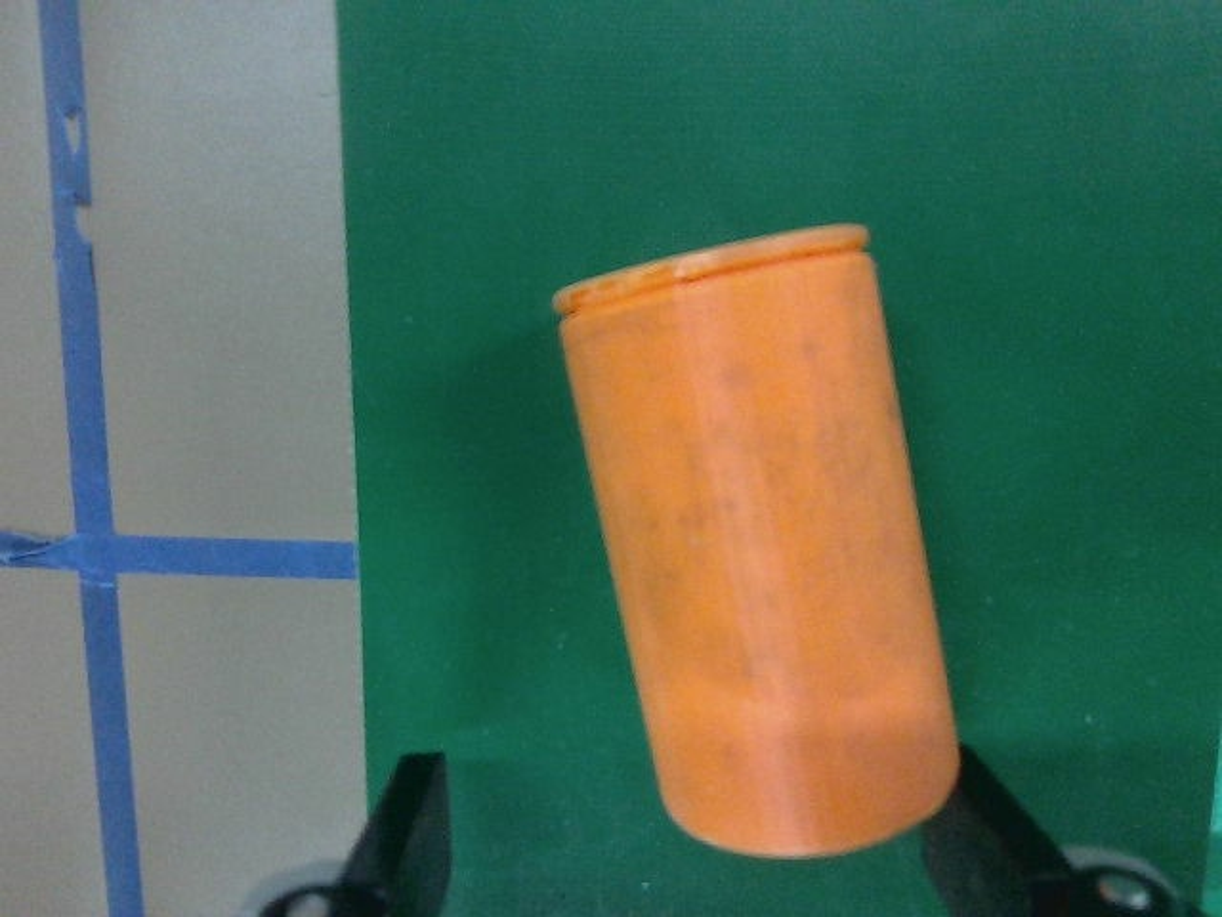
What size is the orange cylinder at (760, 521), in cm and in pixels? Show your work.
Real span ≈ 8.1 cm
Edges: (707, 251), (827, 852)
Span in pixels = √((827 - 707)² + (852 - 251)²) = 613 px
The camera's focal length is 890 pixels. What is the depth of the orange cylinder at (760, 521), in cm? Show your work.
Depth = focal length · real span / span in pixels = 890 · 8.1 / 613 = 11.8 cm
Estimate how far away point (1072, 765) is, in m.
0.15
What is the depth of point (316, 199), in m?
0.21
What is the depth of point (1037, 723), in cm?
15.3
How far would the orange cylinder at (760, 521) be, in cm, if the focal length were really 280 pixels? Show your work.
Depth = focal length · real span / span in pixels = 280 · 8.1 / 613 = 3.7 cm
